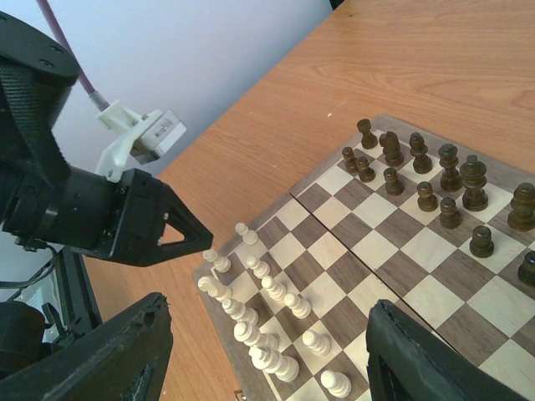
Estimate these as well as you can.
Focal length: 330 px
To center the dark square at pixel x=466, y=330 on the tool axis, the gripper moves 0.130 m to the right and 0.104 m down.
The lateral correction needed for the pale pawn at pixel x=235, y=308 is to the left.
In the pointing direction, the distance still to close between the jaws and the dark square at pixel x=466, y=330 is 0.082 m.
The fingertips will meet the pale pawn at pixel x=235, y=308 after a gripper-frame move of 0.030 m to the left, 0.133 m down and 0.127 m forward.
